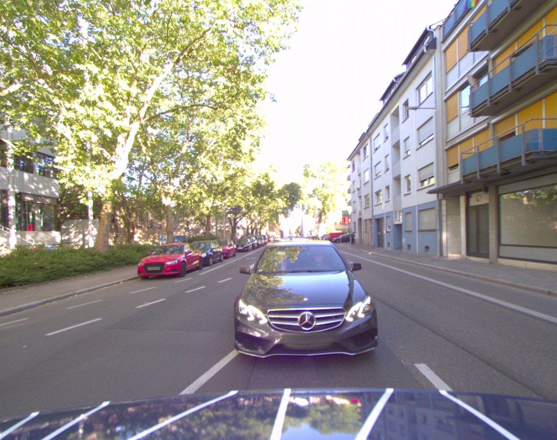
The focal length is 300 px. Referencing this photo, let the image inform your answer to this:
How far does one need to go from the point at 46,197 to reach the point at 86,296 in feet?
76.2

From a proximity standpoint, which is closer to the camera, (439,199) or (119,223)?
(439,199)

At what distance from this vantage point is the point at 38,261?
11.8m

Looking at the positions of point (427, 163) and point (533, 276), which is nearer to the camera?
point (533, 276)

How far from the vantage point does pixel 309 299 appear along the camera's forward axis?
3.76 m

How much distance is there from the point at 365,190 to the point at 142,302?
1238 inches

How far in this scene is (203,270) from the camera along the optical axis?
1581cm

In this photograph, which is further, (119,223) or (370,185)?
(119,223)

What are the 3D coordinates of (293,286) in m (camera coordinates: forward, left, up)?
(4.34, -0.24, -0.98)

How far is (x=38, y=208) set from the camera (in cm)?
2766

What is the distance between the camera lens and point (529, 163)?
355 inches

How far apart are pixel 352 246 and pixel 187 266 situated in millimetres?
25718

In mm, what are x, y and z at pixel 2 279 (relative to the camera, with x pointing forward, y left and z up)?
(9350, 8323, -1831)

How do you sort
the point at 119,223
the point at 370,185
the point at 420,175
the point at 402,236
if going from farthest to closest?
the point at 119,223 > the point at 370,185 > the point at 402,236 > the point at 420,175

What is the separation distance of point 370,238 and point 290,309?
32.5m

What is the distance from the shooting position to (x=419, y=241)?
20.4 metres

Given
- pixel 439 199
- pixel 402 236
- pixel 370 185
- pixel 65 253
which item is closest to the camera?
pixel 65 253

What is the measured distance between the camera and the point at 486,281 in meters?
9.67

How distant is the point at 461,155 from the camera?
50.3ft

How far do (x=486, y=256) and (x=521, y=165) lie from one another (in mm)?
5451

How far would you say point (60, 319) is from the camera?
6900 mm

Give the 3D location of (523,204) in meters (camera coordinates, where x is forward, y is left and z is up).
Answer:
(12.44, -10.38, 0.63)

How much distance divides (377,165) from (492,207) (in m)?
18.8
